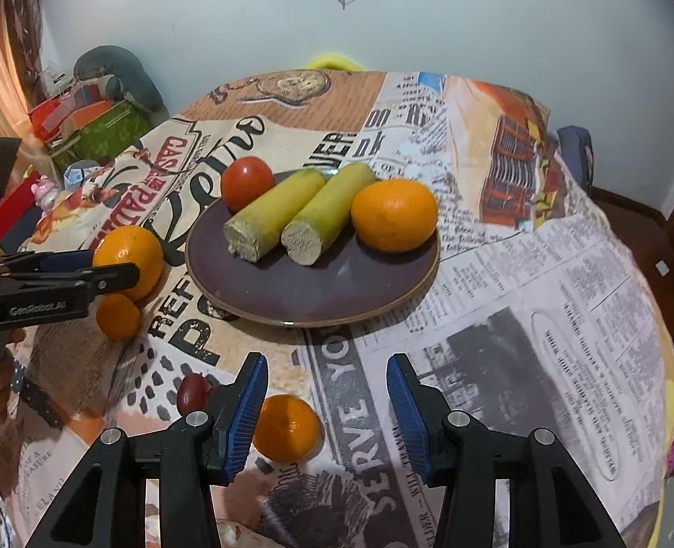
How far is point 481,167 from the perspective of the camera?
0.29 meters

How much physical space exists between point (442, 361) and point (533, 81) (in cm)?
133.8

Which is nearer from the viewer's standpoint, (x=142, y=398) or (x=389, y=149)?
(x=142, y=398)

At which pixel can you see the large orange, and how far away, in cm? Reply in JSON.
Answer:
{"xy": [128, 259], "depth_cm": 18.5}

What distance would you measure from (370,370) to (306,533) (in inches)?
3.78

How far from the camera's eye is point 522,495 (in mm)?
51

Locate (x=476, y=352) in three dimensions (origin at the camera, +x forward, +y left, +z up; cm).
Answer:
(16.6, -8.6, -4.7)

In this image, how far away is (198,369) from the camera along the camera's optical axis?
0.17 m

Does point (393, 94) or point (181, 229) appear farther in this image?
point (393, 94)

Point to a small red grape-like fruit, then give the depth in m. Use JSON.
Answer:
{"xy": [192, 392], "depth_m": 0.143}

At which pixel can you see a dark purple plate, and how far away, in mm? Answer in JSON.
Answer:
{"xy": [285, 292], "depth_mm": 193}

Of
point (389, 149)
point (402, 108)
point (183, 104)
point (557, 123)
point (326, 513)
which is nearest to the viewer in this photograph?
point (326, 513)

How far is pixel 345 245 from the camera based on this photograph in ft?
0.74

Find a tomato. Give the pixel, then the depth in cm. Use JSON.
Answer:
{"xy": [247, 183], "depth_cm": 22.9}

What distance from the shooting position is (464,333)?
6.89 inches

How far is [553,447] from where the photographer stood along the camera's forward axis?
5.7cm

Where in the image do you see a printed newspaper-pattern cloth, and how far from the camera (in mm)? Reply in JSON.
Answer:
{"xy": [553, 307], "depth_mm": 175}

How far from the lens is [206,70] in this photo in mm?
1054

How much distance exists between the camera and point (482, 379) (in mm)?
153

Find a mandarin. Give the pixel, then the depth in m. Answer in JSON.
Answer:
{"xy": [287, 427], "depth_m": 0.120}

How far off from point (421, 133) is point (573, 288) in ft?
0.82

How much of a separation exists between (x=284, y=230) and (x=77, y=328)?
209 mm

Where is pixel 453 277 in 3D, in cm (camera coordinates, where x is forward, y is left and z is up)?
(20.0, -8.2, -0.2)
